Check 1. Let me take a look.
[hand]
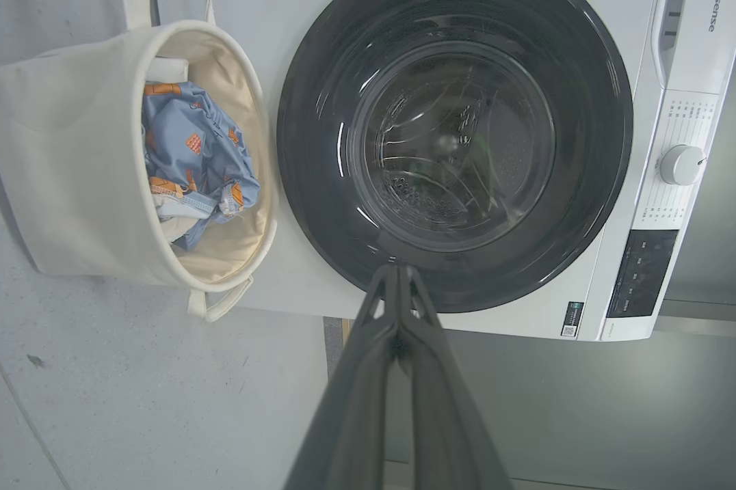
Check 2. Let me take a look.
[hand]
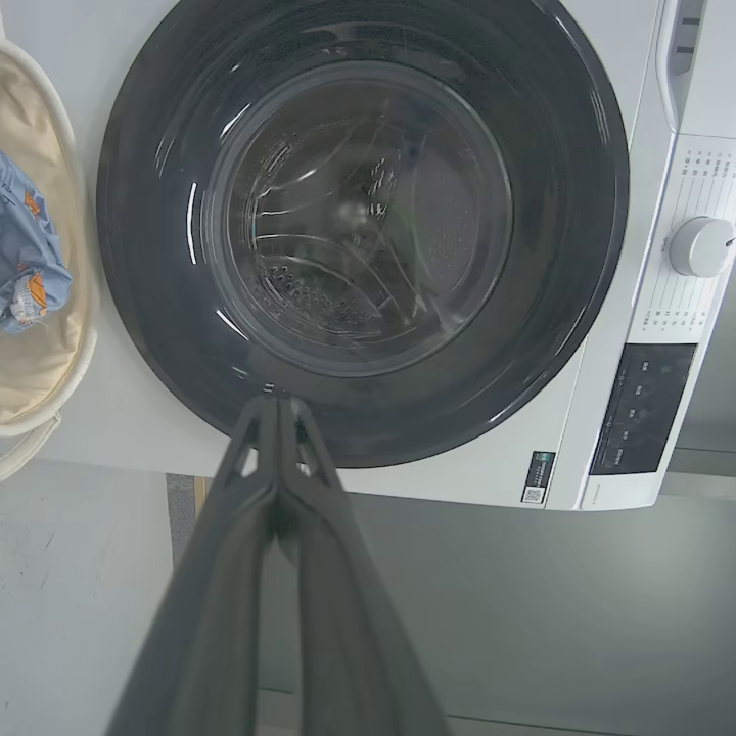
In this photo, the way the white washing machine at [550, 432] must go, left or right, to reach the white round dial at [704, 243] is right.
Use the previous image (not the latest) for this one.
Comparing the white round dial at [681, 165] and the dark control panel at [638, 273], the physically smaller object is the white round dial.
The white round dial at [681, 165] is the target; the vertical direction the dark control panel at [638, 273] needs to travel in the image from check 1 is up.
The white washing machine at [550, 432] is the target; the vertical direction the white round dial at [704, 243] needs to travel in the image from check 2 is down.
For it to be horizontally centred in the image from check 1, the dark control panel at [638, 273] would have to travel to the left.
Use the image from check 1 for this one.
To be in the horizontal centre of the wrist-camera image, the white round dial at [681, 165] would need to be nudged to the left.
